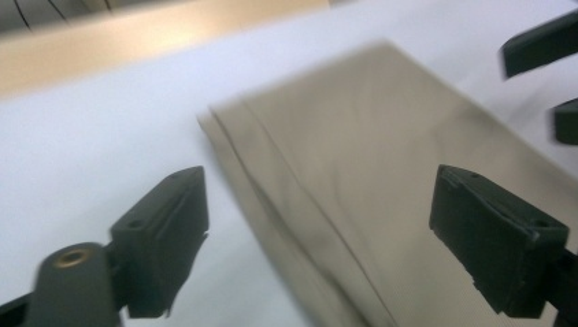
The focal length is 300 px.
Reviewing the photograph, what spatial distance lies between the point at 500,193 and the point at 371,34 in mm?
227

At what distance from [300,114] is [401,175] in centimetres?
7.4

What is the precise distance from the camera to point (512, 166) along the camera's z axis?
7.70 inches

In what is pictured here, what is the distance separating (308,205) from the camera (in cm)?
16.0

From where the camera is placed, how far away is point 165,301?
2.61 inches

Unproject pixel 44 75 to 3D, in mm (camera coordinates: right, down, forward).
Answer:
(-186, -66, 224)

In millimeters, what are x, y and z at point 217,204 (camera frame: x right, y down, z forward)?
(-38, 22, 157)

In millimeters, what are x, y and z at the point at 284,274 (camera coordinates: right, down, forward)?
(-2, 52, 139)

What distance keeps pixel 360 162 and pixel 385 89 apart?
0.242 ft

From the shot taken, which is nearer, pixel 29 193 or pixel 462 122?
pixel 29 193

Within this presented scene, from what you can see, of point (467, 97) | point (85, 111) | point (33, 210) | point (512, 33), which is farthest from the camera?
point (512, 33)

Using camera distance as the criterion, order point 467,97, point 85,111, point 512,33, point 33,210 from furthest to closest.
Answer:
point 512,33 > point 467,97 > point 85,111 > point 33,210

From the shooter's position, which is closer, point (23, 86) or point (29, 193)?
point (29, 193)

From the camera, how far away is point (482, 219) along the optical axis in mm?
71

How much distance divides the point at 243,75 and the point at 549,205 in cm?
21.6

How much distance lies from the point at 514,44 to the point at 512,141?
70 millimetres

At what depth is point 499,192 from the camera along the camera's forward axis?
7.7 centimetres

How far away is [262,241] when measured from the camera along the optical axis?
14.6 centimetres

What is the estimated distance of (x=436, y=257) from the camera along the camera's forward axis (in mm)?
153

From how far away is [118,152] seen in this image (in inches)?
6.60

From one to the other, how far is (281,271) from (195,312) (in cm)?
4.1

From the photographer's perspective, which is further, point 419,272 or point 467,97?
point 467,97

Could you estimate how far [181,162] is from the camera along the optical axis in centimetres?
16.9
